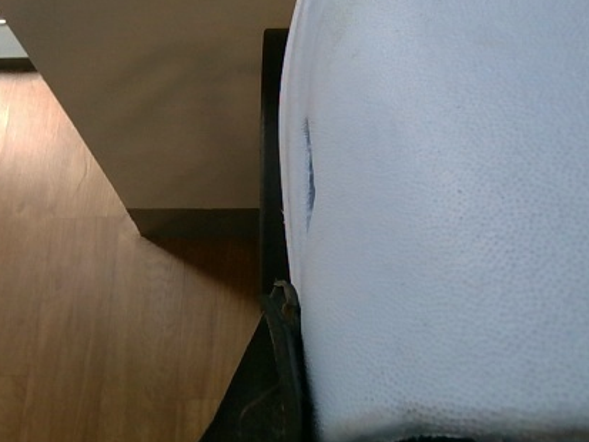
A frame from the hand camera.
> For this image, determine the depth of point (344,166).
77 millimetres
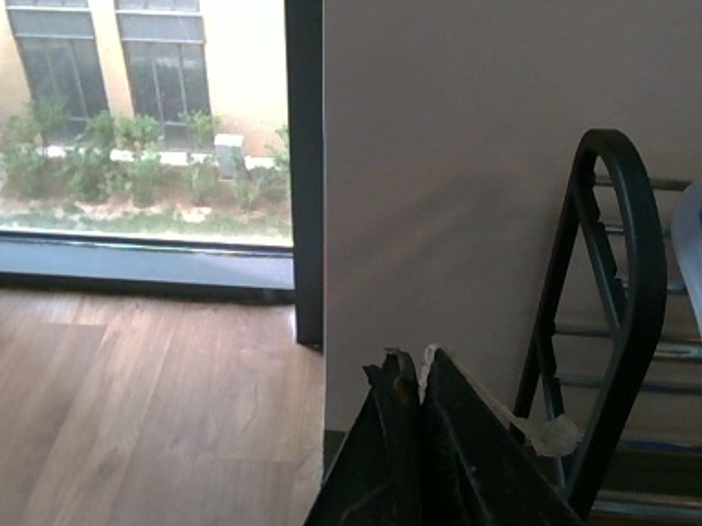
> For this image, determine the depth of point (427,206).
586 millimetres
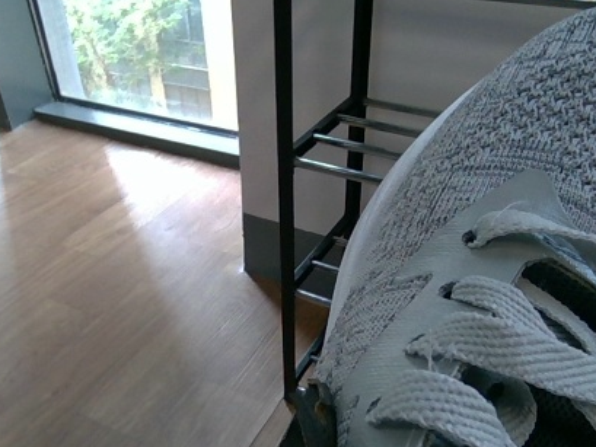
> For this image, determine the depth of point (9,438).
765 millimetres
